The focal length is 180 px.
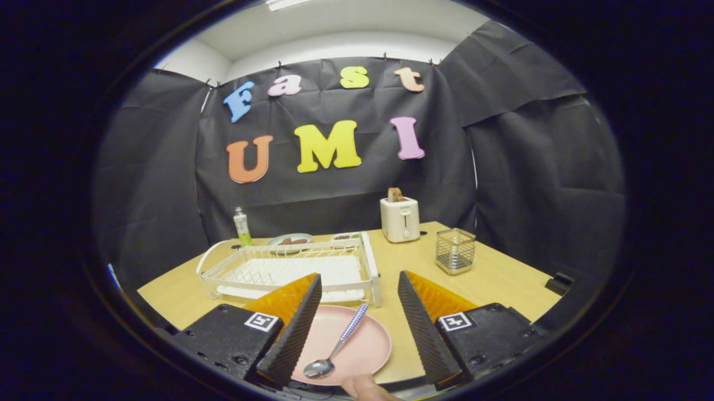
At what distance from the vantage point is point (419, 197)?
3.244ft

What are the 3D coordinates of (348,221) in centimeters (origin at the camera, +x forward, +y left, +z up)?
(94.6, 7.3, -10.0)

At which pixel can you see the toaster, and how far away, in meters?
(399, 219), 0.629 meters

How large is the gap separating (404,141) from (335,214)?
60.7 cm

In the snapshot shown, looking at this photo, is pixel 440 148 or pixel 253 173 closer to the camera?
pixel 253 173

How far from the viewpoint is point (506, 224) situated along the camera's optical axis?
0.727 meters

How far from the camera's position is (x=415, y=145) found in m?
0.955

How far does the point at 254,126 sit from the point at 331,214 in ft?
2.562

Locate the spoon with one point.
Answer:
(337, 347)

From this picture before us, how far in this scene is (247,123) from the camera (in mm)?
823

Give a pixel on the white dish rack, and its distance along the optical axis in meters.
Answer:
(290, 270), 0.429 meters

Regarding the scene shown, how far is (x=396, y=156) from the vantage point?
0.951 metres

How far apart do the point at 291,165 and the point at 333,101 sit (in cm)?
50.4

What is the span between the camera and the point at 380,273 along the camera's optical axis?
16.95 inches

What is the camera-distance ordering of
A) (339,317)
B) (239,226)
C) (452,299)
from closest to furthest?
1. (452,299)
2. (339,317)
3. (239,226)

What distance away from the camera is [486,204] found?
892mm

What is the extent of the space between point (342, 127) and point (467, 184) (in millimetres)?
839

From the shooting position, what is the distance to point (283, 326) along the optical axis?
0.061 meters

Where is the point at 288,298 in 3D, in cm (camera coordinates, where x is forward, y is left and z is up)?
(9.2, 4.7, -6.8)
